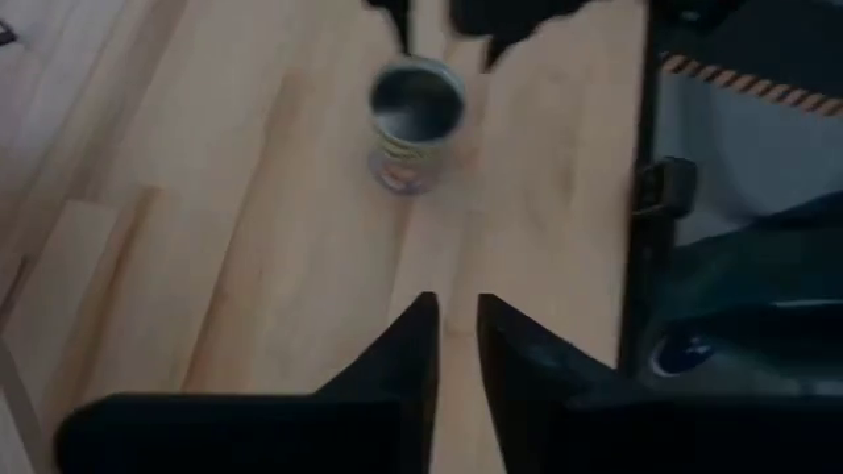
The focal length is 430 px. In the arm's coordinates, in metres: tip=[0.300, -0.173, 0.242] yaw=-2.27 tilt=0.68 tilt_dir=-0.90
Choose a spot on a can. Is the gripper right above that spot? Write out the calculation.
Can: at (416, 96)
Going straight down, the gripper lands at: (389, 358)
Error right in the picture: about 0.009 m
Error up in the picture: about 0.175 m
Picture right, in the arm's axes = (cos(yaw), sin(yaw)) = (cos(-2.27), sin(-2.27)) = (-0.644, -0.765)
Picture up, in the arm's axes = (-sin(yaw), cos(yaw)) = (0.765, -0.644)
Move = error right * picture right + error up * picture up = 0.009 * (-0.644, -0.765) + 0.175 * (0.765, -0.644) = (0.128, -0.120) m
Target = tip + move = (0.300, -0.173) + (0.128, -0.120) = (0.428, -0.293) m
Distance to move = sqrt(0.128^2 + (-0.120)^2) = 0.175 m
Lined up (within 0.02 m)? 0.175 >= 0.02, so no
